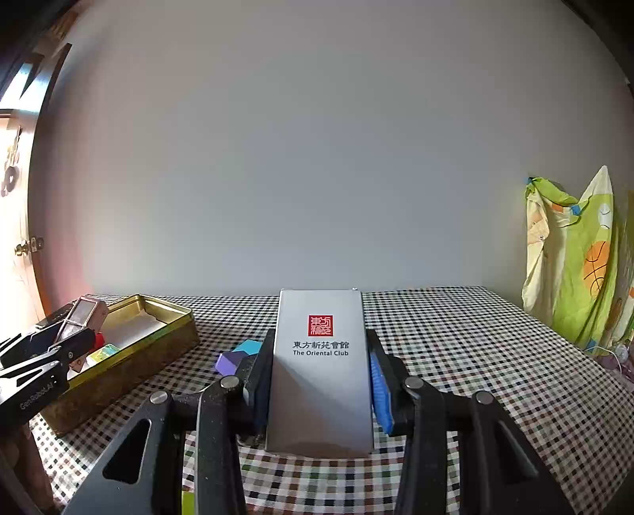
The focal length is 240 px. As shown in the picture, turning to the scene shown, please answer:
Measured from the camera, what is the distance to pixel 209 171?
42.5 cm

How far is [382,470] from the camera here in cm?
12.9

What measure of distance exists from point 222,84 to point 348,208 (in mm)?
386

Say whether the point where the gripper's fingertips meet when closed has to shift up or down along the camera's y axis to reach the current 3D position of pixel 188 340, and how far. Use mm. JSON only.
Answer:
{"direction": "down", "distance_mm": 58}

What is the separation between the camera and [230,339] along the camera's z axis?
0.324m

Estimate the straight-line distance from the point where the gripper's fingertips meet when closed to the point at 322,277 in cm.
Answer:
35.1

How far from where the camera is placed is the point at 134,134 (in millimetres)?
395

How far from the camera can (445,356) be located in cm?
25.7

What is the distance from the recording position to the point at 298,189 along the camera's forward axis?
432mm

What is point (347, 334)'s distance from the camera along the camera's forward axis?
10.2 centimetres

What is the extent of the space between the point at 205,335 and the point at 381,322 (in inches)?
10.66

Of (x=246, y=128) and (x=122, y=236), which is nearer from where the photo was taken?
(x=246, y=128)

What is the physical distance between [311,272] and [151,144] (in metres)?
0.481

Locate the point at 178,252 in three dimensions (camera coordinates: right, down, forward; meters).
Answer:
(-0.317, -0.045, 0.478)

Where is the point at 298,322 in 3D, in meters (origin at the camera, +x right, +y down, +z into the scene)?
(-0.010, 0.022, 0.106)

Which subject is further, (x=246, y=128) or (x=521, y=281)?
(x=521, y=281)

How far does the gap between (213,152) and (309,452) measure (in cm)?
50.4

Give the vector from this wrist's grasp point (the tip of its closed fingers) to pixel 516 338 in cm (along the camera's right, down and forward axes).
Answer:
(28.4, 5.9, 12.8)

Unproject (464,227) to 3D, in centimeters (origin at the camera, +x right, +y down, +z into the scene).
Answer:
(30.5, -9.6, 44.3)

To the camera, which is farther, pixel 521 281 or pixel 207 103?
pixel 521 281

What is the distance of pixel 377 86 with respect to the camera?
0.367 metres

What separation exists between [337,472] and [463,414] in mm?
124

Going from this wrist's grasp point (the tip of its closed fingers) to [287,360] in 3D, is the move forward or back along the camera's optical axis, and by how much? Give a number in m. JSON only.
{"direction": "back", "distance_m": 0.033}

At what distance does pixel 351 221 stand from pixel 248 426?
1.372 ft

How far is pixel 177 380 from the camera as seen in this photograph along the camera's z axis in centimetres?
22.6
